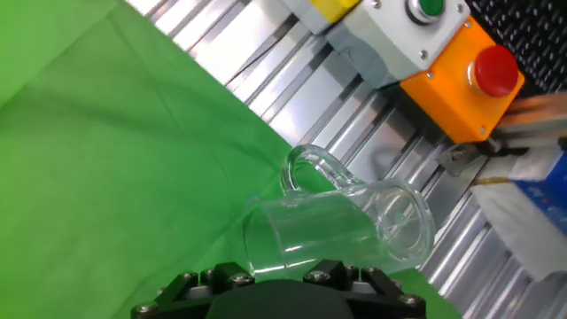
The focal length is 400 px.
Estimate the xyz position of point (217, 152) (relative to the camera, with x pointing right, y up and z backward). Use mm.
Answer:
(-55, 2, -322)

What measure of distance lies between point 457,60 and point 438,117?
4.9 centimetres

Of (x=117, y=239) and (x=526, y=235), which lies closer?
(x=117, y=239)

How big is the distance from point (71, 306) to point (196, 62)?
7.88 inches

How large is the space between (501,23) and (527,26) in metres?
0.033

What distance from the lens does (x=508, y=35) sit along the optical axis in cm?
39.3

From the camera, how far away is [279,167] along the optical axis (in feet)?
1.106

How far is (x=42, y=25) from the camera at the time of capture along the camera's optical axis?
280mm

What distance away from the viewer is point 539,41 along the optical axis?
405 millimetres

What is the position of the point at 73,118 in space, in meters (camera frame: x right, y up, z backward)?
(-0.153, 0.027, -0.289)

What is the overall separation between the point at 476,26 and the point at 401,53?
7.9cm

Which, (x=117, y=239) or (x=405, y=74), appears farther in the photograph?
(x=405, y=74)

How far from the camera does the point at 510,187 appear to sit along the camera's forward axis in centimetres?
36.7

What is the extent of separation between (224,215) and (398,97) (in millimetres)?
195

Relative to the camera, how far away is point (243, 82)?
1.097 ft

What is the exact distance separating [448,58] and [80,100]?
28.0 centimetres

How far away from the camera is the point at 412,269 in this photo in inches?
14.61

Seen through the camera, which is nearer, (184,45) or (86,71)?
(86,71)

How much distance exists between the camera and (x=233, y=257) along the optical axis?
1.060 ft

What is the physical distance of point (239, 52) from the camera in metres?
0.335

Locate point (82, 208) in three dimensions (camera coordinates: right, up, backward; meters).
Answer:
(-0.147, -0.038, -0.292)
